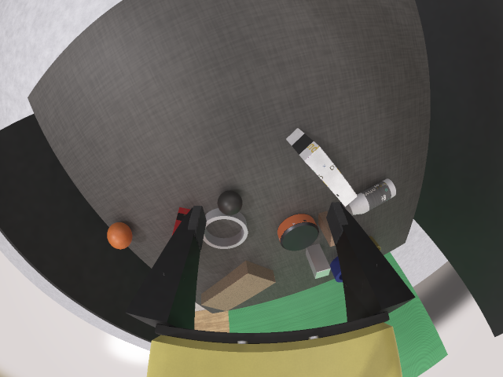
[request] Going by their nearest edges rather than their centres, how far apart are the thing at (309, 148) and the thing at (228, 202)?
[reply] Around 11.8 cm.
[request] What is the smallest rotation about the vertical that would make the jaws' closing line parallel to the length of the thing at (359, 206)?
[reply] Around 23 degrees.
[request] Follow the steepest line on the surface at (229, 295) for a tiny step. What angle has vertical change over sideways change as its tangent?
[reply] Around 0 degrees.
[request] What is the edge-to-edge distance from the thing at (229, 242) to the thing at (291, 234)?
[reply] Around 6.7 cm.
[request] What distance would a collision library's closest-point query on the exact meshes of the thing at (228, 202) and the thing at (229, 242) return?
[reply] Around 0.6 cm.
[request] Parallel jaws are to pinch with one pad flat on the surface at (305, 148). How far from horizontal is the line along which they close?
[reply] Around 0 degrees.
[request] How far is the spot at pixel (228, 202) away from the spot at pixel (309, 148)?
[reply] Around 15.0 cm.
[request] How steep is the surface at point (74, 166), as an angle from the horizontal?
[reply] Around 0 degrees.
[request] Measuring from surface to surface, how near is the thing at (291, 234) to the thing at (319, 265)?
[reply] Around 4.0 cm.
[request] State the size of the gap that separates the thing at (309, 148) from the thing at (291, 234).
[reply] Around 8.2 cm.
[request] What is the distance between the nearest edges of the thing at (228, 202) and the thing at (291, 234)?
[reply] Around 10.3 cm.
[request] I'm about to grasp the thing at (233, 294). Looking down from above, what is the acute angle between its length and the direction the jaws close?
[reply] Around 48 degrees.
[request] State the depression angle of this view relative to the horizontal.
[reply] Around 56 degrees.
